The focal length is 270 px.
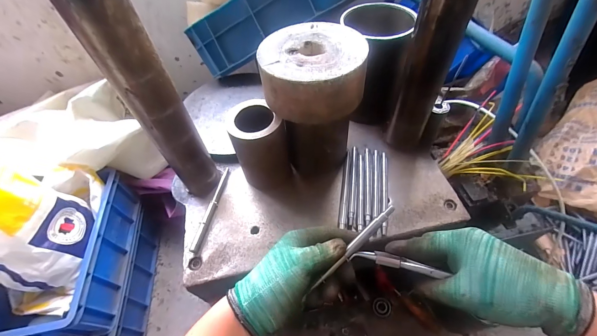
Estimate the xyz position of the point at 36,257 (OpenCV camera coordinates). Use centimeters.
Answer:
(-56.9, 19.5, 58.9)

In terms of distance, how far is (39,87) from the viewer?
85.2 cm

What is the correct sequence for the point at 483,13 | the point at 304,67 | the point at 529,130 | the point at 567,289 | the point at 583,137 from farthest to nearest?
the point at 483,13, the point at 583,137, the point at 529,130, the point at 304,67, the point at 567,289

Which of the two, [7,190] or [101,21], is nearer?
[101,21]

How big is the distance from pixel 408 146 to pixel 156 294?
2.700 ft

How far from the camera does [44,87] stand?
85.2cm

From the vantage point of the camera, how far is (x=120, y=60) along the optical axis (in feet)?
0.950

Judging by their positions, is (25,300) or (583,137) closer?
(25,300)

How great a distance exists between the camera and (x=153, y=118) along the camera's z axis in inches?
13.93

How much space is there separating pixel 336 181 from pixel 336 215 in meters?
0.067

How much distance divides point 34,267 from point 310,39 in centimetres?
75.0

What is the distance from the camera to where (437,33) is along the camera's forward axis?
0.354m

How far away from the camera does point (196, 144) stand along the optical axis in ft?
1.393

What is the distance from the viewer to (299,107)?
13.91 inches

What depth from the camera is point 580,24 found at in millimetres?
345

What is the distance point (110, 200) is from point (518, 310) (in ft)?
2.755

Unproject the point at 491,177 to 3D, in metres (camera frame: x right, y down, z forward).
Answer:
(0.398, 0.019, 0.558)

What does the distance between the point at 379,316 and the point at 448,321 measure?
0.177m

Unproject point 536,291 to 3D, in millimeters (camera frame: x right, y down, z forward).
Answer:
(204, 106, 233)

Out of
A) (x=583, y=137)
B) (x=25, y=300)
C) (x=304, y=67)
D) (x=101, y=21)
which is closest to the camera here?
(x=101, y=21)

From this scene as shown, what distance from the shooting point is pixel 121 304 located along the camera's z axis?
680 mm

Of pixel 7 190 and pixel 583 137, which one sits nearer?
pixel 7 190

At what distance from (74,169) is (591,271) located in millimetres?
1387
